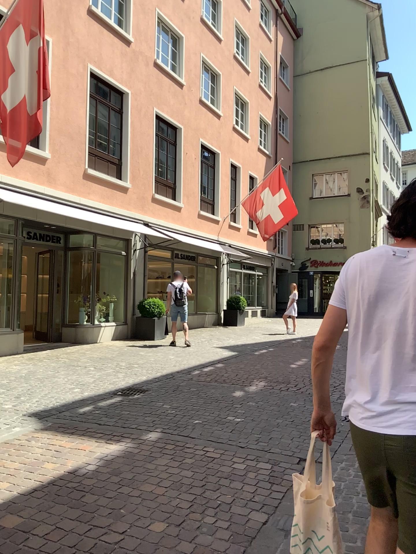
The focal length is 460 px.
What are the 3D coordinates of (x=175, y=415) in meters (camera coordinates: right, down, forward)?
(-0.35, 1.47, 4.86)

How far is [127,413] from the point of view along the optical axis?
492cm

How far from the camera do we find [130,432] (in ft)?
14.0

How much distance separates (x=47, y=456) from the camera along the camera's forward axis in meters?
3.63

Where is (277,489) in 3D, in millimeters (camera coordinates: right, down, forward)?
(480, 1500, 3242)

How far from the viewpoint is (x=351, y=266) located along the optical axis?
1.53m

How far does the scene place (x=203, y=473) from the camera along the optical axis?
11.2 ft

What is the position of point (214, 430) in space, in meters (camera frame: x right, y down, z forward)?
(0.05, 1.48, 4.41)

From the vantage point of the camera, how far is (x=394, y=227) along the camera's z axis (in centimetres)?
153

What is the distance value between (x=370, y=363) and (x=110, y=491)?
231 cm

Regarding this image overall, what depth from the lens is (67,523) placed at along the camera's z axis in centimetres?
265

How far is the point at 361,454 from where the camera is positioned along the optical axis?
1450mm

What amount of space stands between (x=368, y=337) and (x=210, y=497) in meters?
2.10

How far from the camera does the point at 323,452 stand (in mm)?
1726

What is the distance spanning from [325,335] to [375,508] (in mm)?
600
